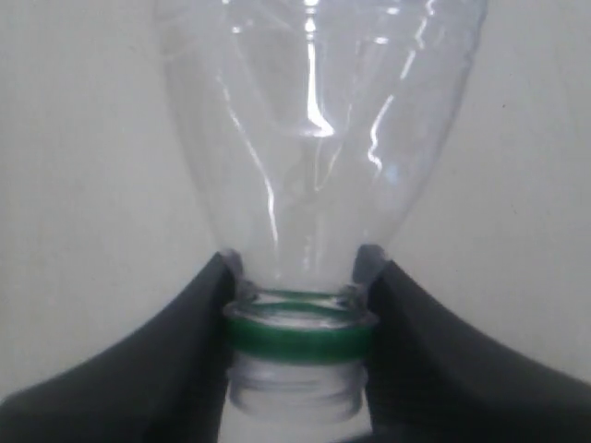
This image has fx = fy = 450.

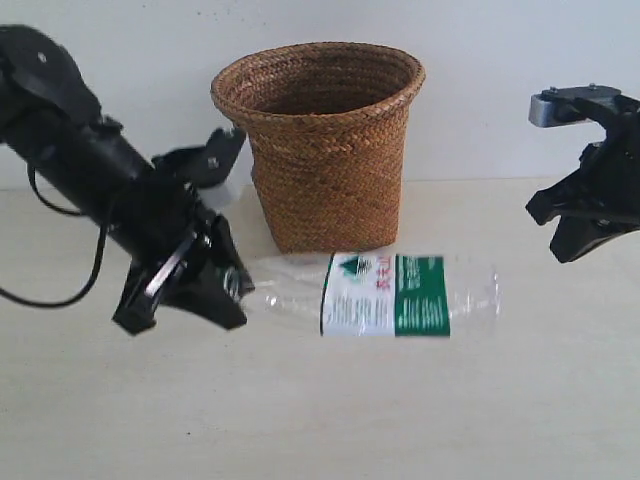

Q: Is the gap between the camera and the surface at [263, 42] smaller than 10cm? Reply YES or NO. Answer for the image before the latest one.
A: NO.
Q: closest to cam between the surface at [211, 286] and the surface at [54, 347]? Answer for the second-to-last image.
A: The surface at [211, 286].
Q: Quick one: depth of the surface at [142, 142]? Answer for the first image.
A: 28.0cm.
